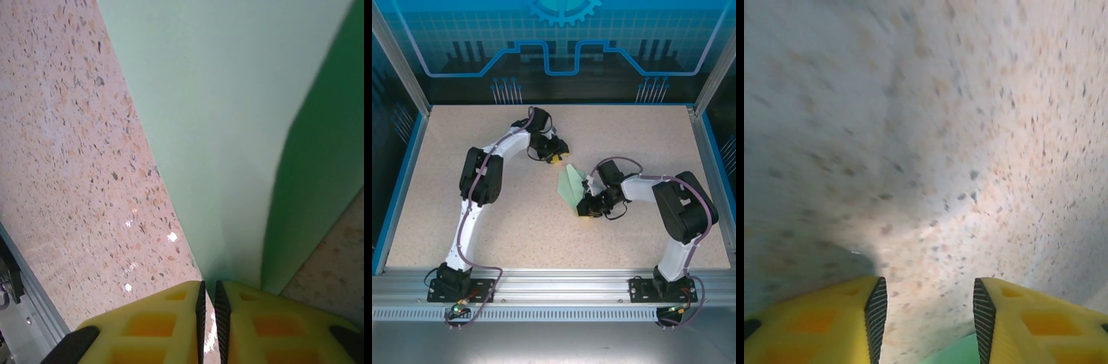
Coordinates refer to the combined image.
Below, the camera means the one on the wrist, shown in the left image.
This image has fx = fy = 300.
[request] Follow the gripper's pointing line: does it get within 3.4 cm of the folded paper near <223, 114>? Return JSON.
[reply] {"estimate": false}
